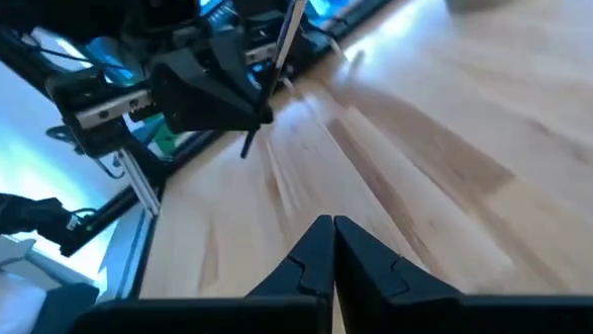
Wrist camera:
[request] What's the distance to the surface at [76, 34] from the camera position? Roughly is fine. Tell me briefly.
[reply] The surface at [76, 34] sits 249 mm from the camera.
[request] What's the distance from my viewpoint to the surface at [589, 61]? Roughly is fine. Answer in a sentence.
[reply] From where the picture was taken, the surface at [589, 61] is about 246 mm away.
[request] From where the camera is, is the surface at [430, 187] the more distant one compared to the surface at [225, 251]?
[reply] No.
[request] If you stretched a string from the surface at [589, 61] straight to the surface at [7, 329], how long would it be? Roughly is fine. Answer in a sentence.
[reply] The real-world distance between the surface at [589, 61] and the surface at [7, 329] is approximately 1780 mm.
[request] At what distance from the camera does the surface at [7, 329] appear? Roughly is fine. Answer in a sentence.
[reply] From the look of it, the surface at [7, 329] is 1239 mm from the camera.
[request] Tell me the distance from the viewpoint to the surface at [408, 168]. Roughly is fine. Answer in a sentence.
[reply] The range from the camera to the surface at [408, 168] is 286 mm.
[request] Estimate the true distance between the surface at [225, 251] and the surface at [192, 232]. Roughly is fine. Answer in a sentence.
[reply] Between the surface at [225, 251] and the surface at [192, 232], the distance is 100 mm.
